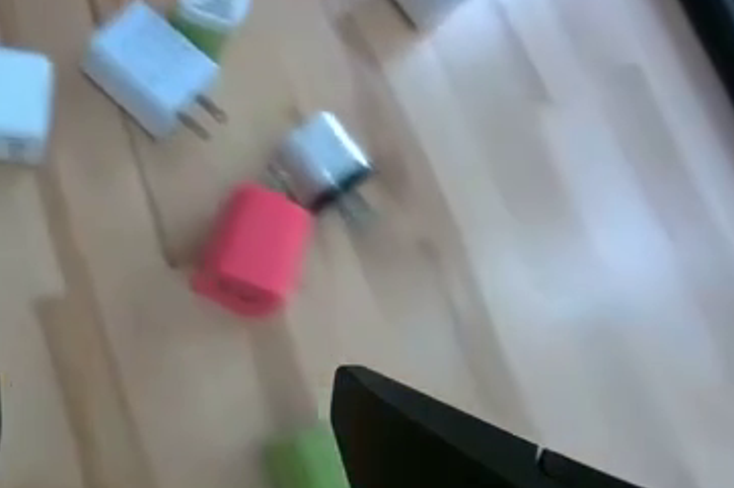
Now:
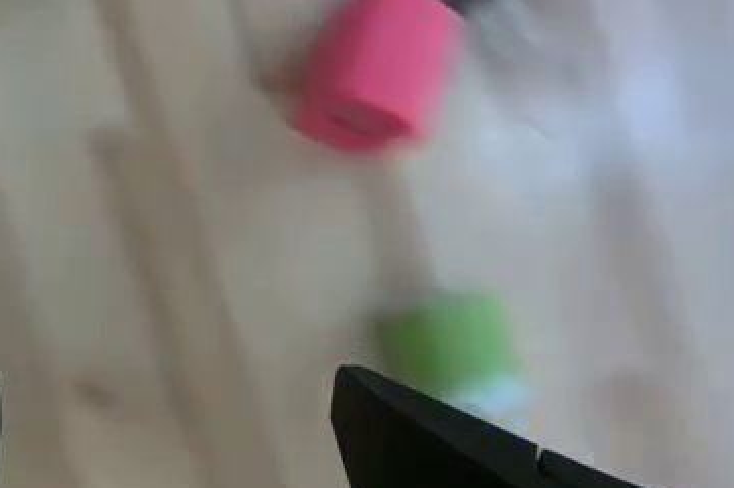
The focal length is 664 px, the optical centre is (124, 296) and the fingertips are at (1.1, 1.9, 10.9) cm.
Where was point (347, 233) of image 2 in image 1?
[241, 378]
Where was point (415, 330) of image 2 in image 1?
[295, 457]
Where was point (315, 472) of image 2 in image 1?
out of view
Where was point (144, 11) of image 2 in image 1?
[79, 208]
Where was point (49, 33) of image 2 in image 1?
[4, 225]
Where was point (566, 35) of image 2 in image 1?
[399, 228]
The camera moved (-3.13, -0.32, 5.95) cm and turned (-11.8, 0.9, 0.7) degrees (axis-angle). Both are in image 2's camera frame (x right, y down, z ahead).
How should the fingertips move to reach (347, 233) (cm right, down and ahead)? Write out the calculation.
In image 1: (241, 378)
Lens distortion: small
With the camera's turn undone = (241, 378) rotated by (11.8, -0.9, -0.7) degrees = (230, 239)
Shift in x = 230 - 347 = -117 px
Pixels from centre = 230 - 124 = 106 px
Depth = (focal length * move right - pixels from centre * move ahead) / shift = (664 * (-3.13) - 106 * 5.95) / (-117) = (-2078.32 - 630.7) / (-117) = -2709.02 / (-117) = 23.2 cm
Right of the camera = (x - centre x) * depth / focal length = (347 - 124) * 23.2 / 664 = 7.8 cm
Down from the camera = (y - centre y) * depth / focal length = (233 - 296) * 23.2 / 664 = -2.2 cm
From the fingertips = (right, down, depth) - fingertips = (7.8, -2.2, 23.2) - (1.1, 1.9, 10.9) = (6.7, -4.1, 12.3) cm
Would the fingertips close on that exact spot? no
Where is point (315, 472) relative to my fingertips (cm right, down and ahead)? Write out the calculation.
In image 1: out of view, so can't triangulate
Depth by eye: about 22.4 cm
Right of the camera = (x - centre x) * depth / focal length = (315 - 124) * 22.4 / 664 = 6.4 cm
Down from the camera = (y - centre y) * depth / focal length = (472 - 296) * 22.4 / 664 = 5.9 cm
From the fingertips = (right, down, depth) - fingertips = (6.4, 5.9, 22.4) - (1.1, 1.9, 10.9) = (5.3, 4.0, 11.5) cm
Would the fingertips close on that exact spot? no
